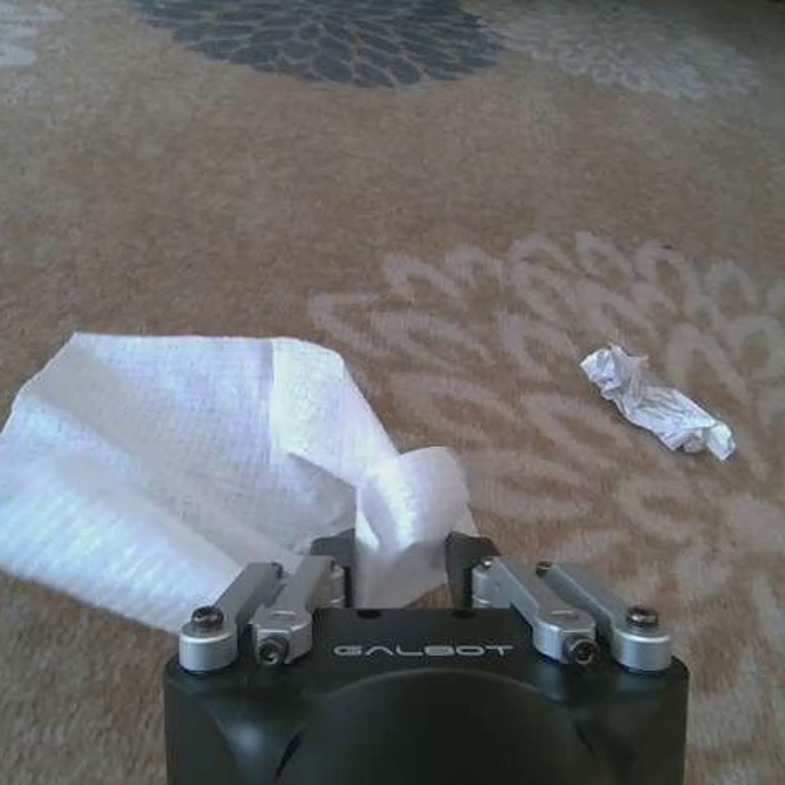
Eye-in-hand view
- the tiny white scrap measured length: 3.0 inches
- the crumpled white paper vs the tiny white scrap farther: The tiny white scrap
